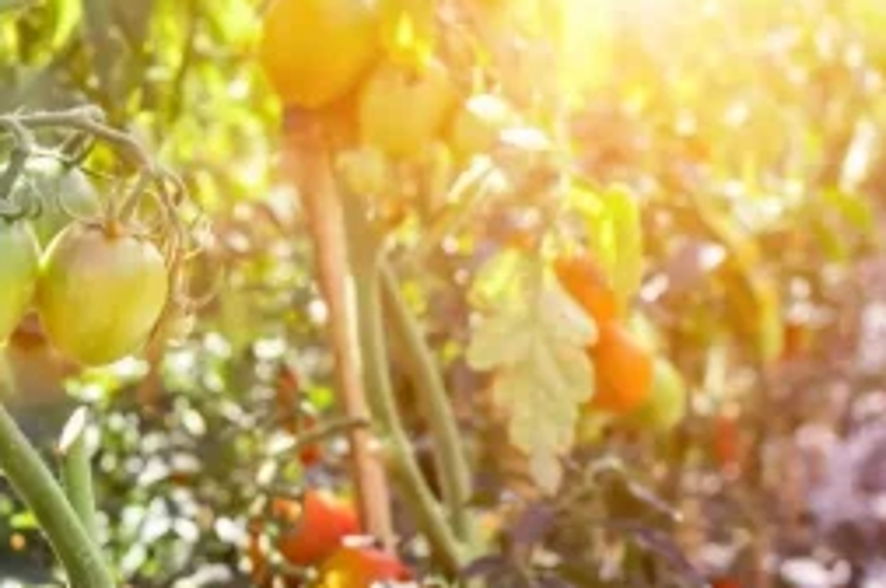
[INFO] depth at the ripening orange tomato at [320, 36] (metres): 1.37
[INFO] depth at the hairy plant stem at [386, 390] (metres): 1.46
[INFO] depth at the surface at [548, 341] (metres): 1.32
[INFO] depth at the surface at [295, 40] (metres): 1.38
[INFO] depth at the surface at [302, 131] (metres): 1.43
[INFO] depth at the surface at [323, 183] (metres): 1.43
